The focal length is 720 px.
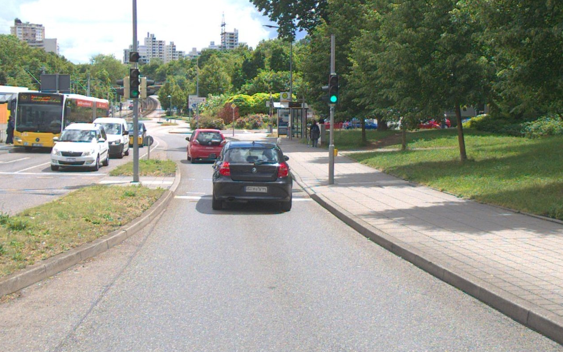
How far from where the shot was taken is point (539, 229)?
36.9ft

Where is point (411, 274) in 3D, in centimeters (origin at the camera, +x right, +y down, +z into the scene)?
(153, 110, 857)

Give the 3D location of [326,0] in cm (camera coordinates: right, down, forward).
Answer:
(331, -1221, 5192)

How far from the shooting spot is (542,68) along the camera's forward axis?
1523 cm

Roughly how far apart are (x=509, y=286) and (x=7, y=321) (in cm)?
478

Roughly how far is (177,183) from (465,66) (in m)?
9.44

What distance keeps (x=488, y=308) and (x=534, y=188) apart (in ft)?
32.1

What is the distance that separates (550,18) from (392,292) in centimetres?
1089

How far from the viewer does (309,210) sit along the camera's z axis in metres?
15.8

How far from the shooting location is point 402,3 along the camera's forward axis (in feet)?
76.3

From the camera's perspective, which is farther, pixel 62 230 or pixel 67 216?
pixel 67 216

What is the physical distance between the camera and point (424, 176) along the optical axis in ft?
68.5

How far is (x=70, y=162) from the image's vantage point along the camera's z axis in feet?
81.2

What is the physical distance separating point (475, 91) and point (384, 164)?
5.53 m

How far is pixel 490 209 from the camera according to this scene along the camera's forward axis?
1409 centimetres

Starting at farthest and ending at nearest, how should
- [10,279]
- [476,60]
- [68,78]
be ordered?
[68,78], [476,60], [10,279]

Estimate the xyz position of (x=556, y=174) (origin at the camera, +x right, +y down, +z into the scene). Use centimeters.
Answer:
(677, -4, 1785)

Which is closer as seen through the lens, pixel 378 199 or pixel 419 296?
pixel 419 296

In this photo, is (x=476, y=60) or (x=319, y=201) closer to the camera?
(x=319, y=201)

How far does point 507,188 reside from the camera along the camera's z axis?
16575 millimetres

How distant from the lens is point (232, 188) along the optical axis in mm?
14347

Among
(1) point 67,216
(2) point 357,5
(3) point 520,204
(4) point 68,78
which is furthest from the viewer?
(4) point 68,78

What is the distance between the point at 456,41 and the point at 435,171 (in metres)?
3.91
